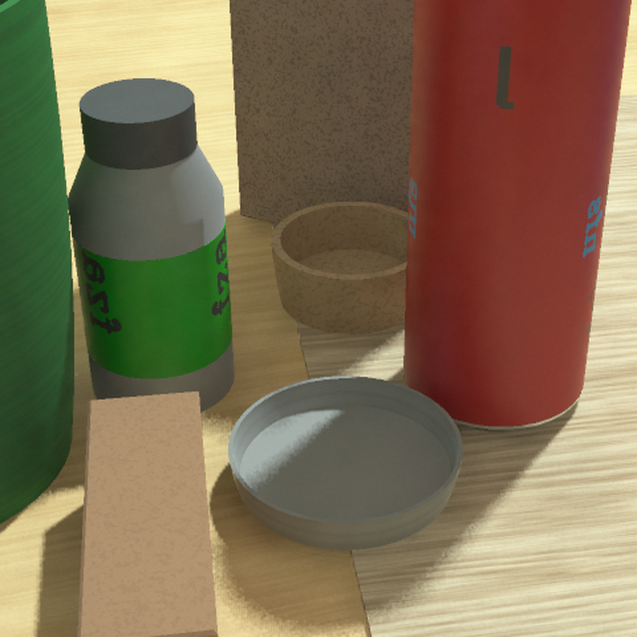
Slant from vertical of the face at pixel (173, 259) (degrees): 1
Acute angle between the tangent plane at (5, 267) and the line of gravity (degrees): 3
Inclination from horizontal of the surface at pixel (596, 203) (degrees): 89
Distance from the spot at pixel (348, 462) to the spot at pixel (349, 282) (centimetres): 6.7
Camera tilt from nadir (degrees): 57
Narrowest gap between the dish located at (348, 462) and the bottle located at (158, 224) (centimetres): 2.1
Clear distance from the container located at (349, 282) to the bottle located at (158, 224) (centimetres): 2.5
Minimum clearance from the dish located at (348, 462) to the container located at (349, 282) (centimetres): 3.7
